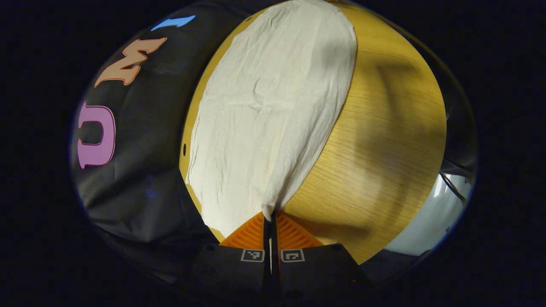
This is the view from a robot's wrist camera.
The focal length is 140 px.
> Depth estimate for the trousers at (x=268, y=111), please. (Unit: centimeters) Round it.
15 centimeters
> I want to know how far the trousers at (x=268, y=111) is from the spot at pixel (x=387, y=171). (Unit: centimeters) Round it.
14 centimeters
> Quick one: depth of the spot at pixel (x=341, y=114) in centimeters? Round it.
10 centimeters
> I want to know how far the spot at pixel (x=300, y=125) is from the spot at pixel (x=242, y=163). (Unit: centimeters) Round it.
10 centimeters
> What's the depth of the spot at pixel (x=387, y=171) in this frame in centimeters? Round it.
7 centimeters
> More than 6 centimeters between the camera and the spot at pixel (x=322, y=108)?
Yes
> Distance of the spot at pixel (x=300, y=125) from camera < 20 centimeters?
Yes
